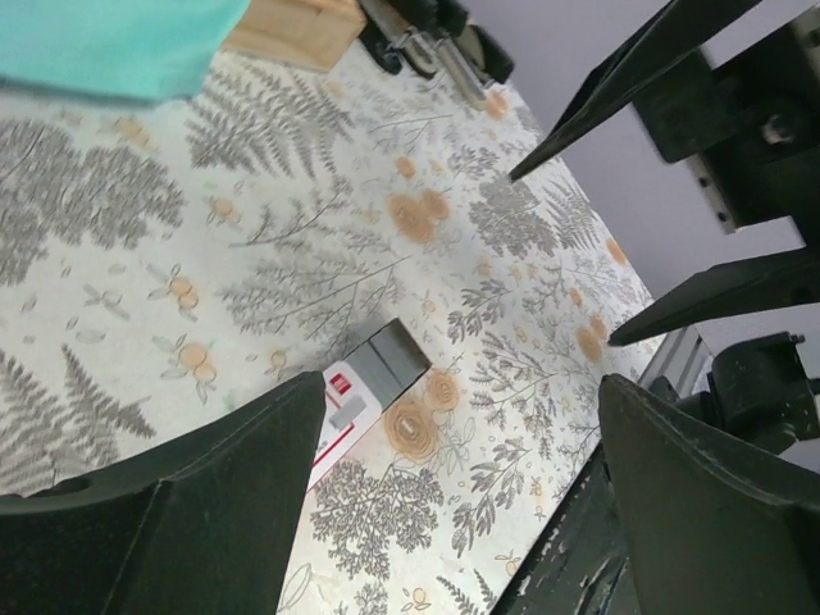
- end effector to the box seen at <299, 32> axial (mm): 315
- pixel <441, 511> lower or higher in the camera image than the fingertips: lower
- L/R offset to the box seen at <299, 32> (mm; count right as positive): -118
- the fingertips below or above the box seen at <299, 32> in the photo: below
